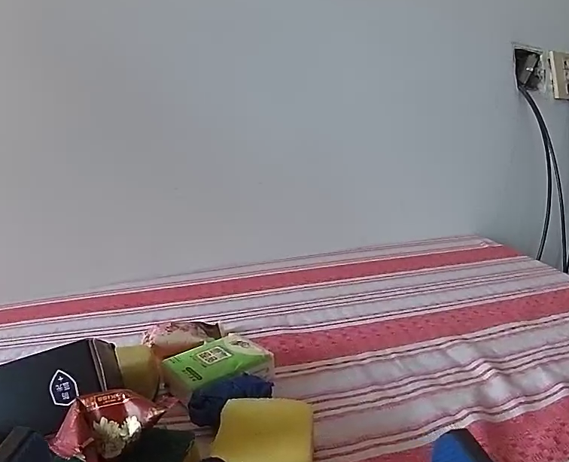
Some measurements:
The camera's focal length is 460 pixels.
Prompt: Which one is farther, camera-wise: the point at (341, 148) or the point at (21, 106)?
Response: point at (341, 148)

Prompt: Find a red triangular packet. Give the pixel, then the depth in inches.
Response: (107, 422), 8 inches

Prompt: distance camera the yellow sponge at (269, 452)
Report lengths in inches. Leave out the unit.
Response: 8

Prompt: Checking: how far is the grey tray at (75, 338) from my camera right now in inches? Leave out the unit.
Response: not in this picture

Prompt: Could you check which is nearer to the camera, the point at (181, 207) or the green packet at (216, 362)?
Response: green packet at (216, 362)

